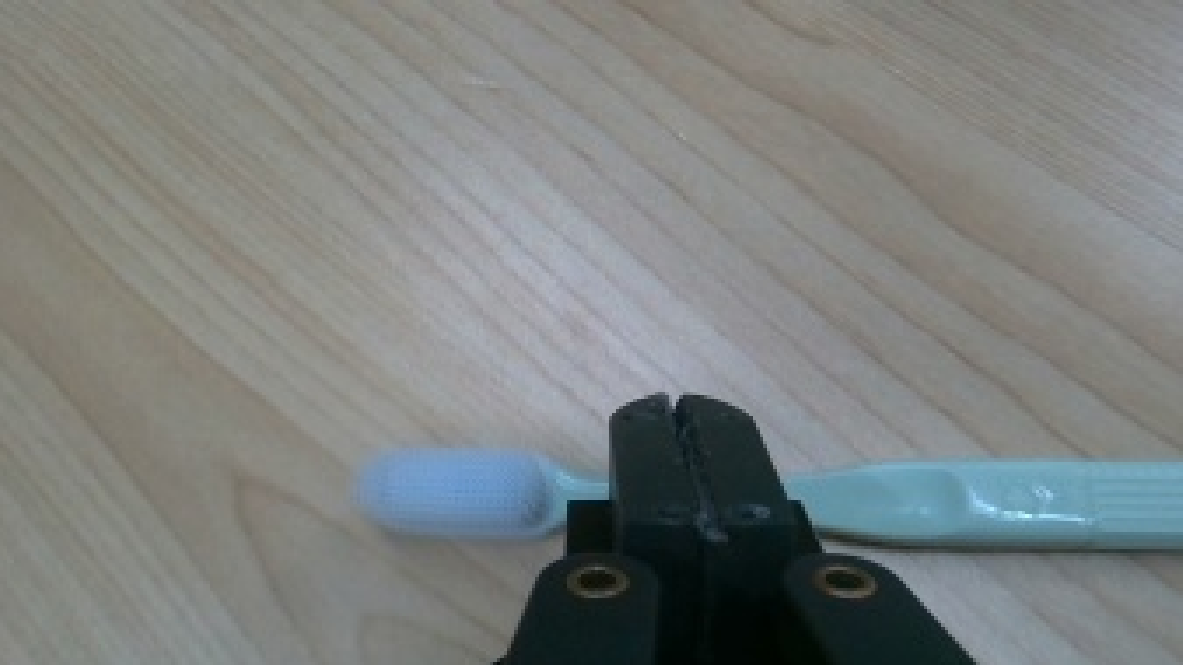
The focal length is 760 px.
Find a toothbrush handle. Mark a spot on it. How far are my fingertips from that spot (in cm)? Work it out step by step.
Where the fingertips would meet: at (674, 463), depth ~ 11.2 cm
Toothbrush handle: at (1104, 505), depth ~ 10.4 cm
Ahead = object depth - fingertip depth = 10.4 - 11.2 = -0.8 cm
Right of the fingertips ~ 5.9 cm
Down from the fingertips ~ 0.5 cm
Straight-line distance = sqrt(ahead**2 + right**2 + down**2) = sqrt((-0.8)**2 + 5.9**2 + 0.5**2) = 6.0 cm
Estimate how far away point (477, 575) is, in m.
0.113
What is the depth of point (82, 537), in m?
0.118
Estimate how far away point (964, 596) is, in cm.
10.8
